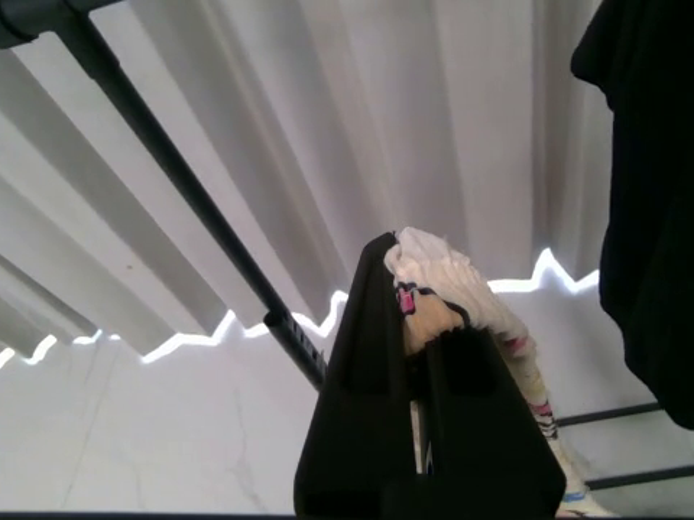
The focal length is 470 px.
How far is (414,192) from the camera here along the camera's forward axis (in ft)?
3.47

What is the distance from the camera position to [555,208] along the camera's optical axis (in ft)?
3.69

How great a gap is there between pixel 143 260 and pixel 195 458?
553mm

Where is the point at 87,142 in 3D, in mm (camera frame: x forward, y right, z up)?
(980, -536, 244)

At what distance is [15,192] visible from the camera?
3.567 feet

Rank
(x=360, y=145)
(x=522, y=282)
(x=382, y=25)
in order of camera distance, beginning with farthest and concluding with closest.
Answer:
(x=522, y=282), (x=360, y=145), (x=382, y=25)

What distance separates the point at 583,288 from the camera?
49.01 inches

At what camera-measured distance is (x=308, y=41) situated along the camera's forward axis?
0.80 meters

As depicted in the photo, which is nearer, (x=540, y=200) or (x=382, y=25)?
(x=382, y=25)

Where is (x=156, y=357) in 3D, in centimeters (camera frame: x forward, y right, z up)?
(151.2, -60.6, -31.3)

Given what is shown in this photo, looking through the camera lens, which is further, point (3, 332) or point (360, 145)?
point (3, 332)

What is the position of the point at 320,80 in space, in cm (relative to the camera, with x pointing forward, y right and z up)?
(85.8, -4.8, 32.9)

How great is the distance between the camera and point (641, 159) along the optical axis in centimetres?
51.6

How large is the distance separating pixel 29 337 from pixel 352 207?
51.40 inches

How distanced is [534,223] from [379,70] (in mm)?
562

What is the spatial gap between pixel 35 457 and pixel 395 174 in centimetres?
135.8

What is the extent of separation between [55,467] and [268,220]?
99.5 centimetres

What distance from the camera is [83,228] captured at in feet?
3.83

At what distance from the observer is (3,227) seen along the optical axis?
46.74 inches

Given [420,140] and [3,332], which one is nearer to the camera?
[420,140]

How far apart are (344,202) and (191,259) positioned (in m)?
0.45

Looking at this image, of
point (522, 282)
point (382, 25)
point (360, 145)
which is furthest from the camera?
point (522, 282)

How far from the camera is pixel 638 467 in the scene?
99.3cm
